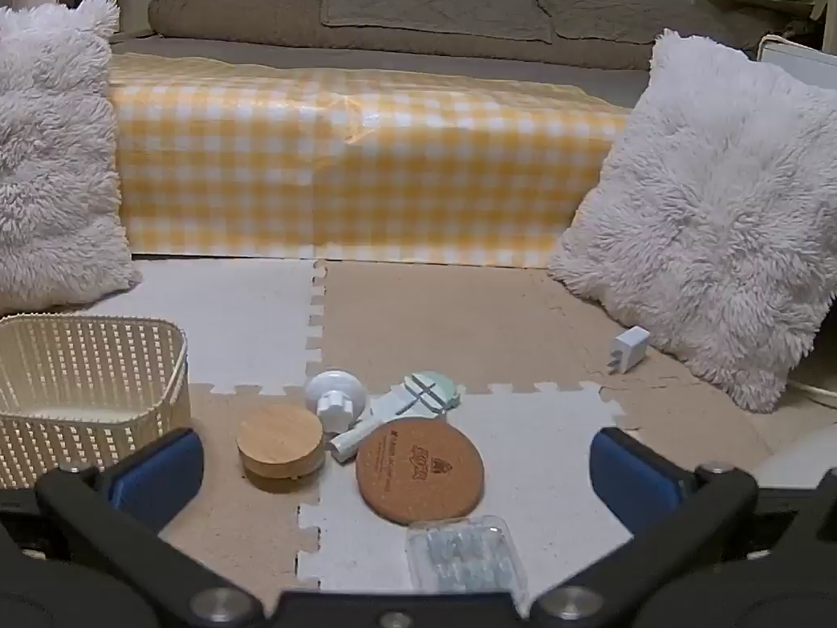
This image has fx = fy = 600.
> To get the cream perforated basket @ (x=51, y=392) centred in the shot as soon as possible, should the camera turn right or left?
left
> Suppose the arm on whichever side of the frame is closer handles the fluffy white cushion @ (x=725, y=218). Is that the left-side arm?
no
